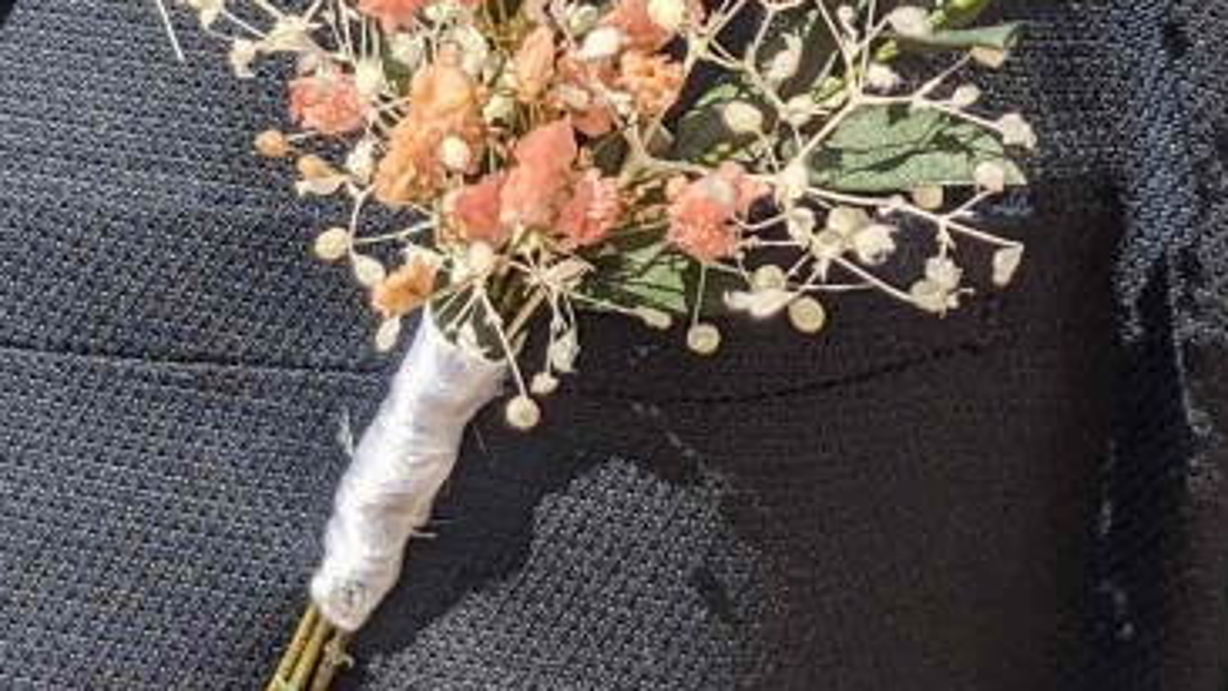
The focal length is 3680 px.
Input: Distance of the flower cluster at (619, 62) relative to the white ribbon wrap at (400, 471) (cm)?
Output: 5 cm
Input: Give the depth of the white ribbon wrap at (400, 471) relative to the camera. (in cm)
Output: 37 cm
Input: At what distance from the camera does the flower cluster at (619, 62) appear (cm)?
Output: 35 cm
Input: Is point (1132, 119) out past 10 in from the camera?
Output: yep
